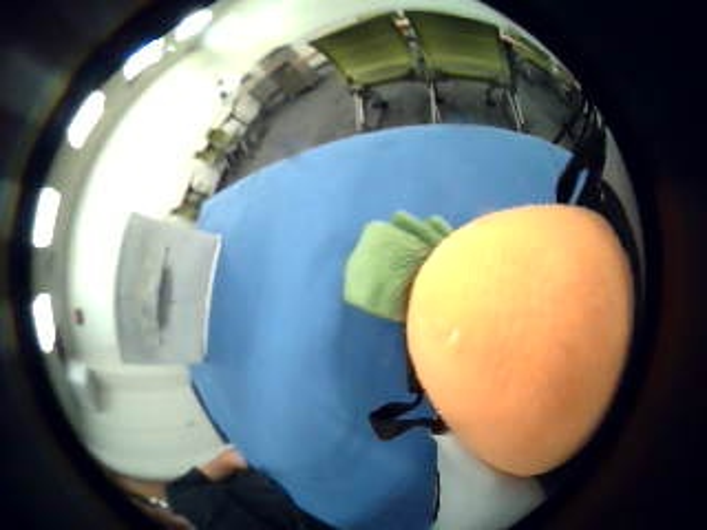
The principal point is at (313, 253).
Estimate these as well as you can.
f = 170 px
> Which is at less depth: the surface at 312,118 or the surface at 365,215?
the surface at 365,215
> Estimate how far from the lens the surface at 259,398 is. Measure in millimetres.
146 mm
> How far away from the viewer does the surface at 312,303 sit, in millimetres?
134 mm
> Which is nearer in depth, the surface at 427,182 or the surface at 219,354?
the surface at 427,182
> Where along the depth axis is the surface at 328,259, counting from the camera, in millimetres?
135 mm
